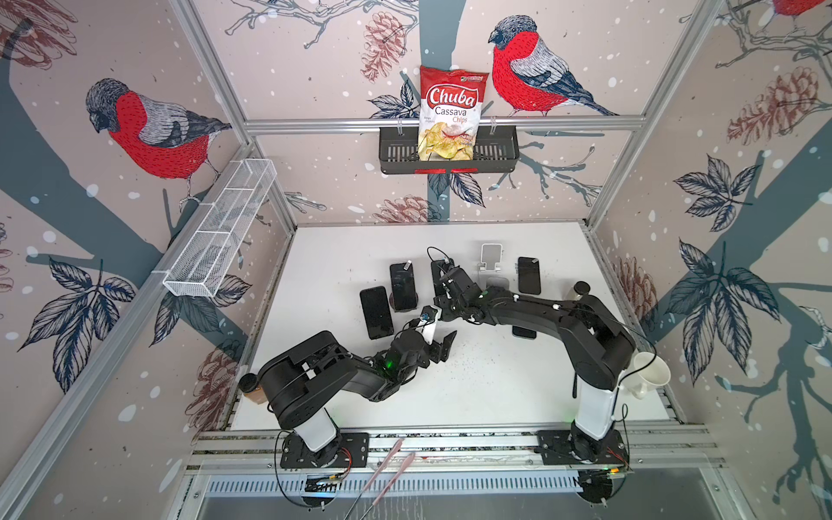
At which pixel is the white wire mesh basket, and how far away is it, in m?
(203, 263), 0.719 m
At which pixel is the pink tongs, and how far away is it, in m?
(387, 490), 0.682 m
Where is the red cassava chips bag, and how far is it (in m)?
(451, 101), 0.845 m
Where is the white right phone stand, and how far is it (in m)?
(490, 257), 1.021 m
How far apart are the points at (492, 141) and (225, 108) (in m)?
0.772
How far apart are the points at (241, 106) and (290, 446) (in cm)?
91.6
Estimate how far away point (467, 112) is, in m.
0.862
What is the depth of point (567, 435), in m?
0.756
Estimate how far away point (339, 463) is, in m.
0.722
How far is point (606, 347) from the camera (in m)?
0.509
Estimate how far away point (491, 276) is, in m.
1.055
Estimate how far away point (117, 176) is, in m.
0.595
